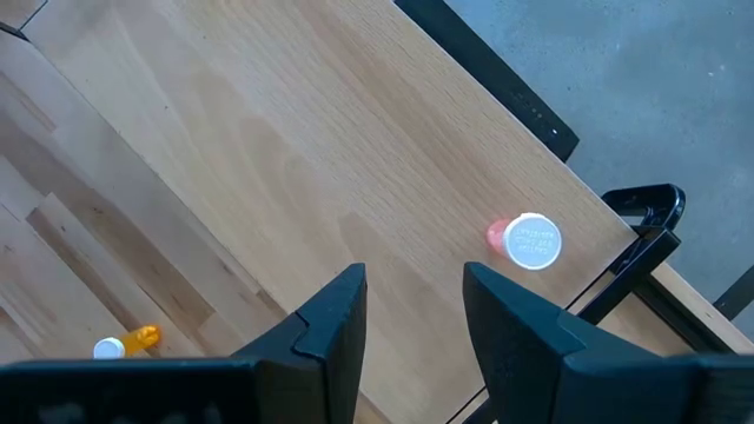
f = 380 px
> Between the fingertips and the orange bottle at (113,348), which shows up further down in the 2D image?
The orange bottle at (113,348) is further down in the 2D image.
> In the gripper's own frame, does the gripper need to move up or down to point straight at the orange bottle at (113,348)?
Shift down.
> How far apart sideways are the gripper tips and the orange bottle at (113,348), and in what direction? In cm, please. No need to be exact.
Estimate: 26 cm to the left.
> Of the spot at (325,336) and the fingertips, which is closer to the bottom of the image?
The spot at (325,336) is nearer the bottom of the image than the fingertips.
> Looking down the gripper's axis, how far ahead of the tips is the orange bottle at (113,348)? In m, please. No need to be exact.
0.19 m along the approach axis.
